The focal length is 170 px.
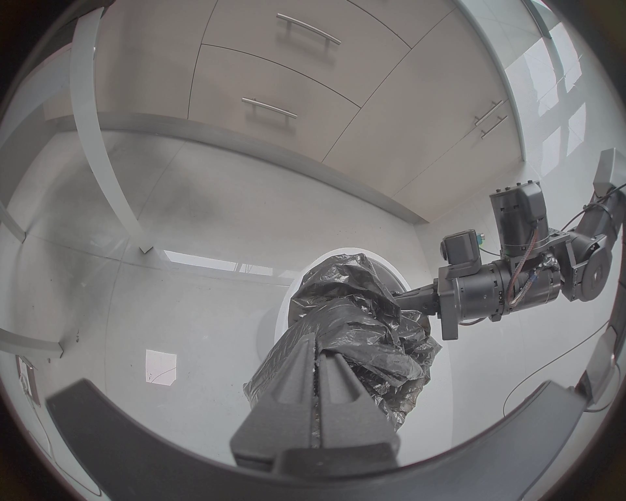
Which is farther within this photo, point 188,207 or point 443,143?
point 443,143

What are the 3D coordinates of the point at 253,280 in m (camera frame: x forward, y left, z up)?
(0.380, 0.140, -0.071)

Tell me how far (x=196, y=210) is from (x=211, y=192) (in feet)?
0.252

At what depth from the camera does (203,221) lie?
0.375 m

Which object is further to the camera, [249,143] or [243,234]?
[249,143]

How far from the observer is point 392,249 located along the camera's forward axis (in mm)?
746

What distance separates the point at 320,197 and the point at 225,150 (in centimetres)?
39.8

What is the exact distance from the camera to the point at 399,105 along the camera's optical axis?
1.173 ft

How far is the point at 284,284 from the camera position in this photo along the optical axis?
417 mm

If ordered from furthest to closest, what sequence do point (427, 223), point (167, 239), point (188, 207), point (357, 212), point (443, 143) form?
point (427, 223) > point (357, 212) > point (443, 143) > point (188, 207) > point (167, 239)

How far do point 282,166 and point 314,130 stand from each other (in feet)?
0.696

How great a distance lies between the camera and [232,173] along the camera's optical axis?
1.583 feet

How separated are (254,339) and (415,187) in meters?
0.815

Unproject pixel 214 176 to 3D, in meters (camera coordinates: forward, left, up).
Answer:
(0.445, 0.300, 0.227)

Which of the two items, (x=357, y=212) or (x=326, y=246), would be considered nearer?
(x=326, y=246)

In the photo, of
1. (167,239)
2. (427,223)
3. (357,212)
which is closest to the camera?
(167,239)

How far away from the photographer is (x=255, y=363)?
0.984ft

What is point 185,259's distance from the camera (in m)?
0.318

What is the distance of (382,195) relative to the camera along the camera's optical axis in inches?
30.27

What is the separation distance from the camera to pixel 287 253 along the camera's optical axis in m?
0.459

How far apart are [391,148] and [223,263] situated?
2.047ft

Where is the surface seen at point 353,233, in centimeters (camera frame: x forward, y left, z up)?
(64.3, -15.8, 6.6)

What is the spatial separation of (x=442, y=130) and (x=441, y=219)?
57.4cm
